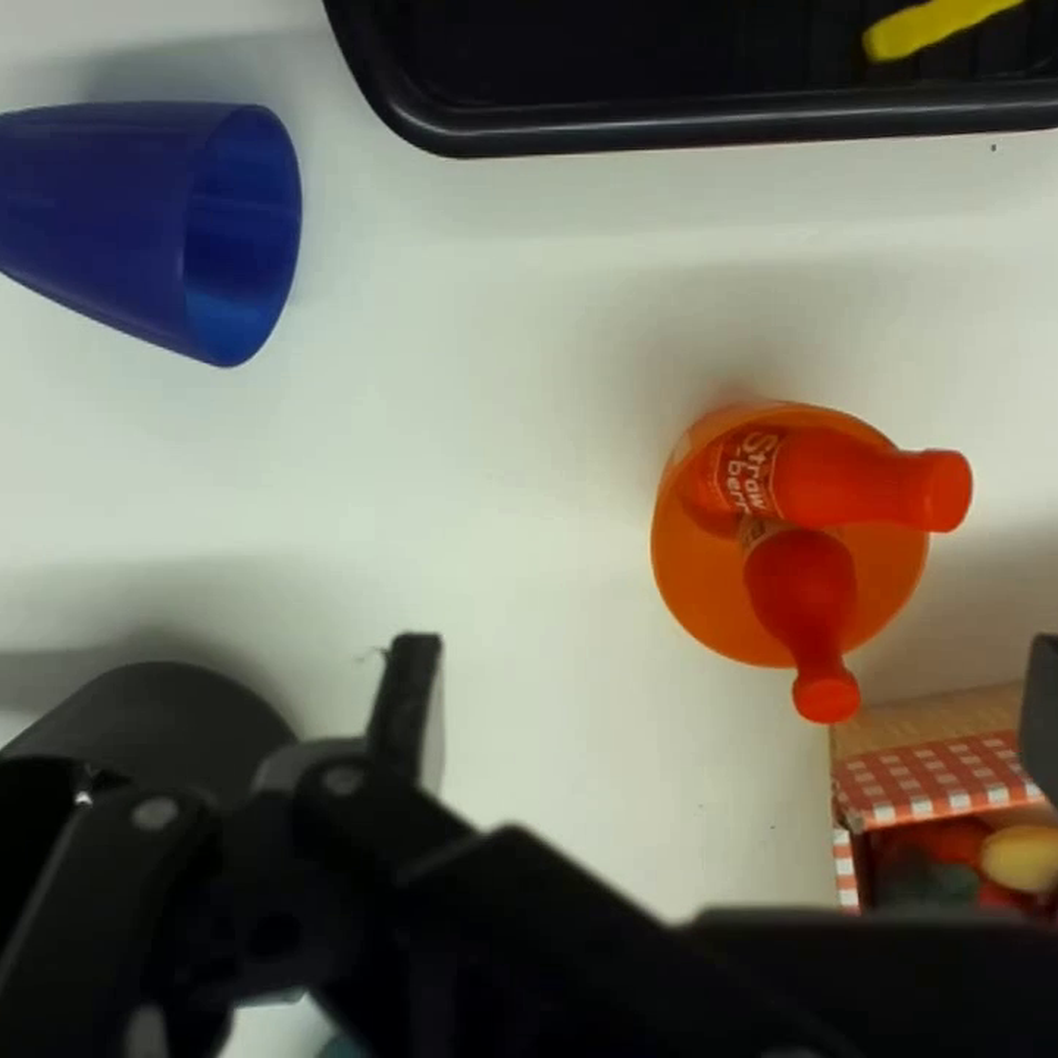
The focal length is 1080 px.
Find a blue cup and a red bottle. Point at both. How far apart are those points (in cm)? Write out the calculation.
Blue cup: at (127, 196), depth ≈ 29.4 cm
Red bottle: at (800, 567), depth ≈ 30.3 cm
Offset across the image ≈ 21.1 cm
Depth offset = 30.3 − 29.4 = 0.9 cm
Straight-line distance = √(offset across the image² + depth offset²) = √(21.1² + 0.9²) = 21.1 cm
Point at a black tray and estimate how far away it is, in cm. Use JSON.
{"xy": [492, 75], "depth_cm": 33.7}
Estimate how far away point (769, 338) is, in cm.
36.5
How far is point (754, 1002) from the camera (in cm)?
7.6
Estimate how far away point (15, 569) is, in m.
0.40
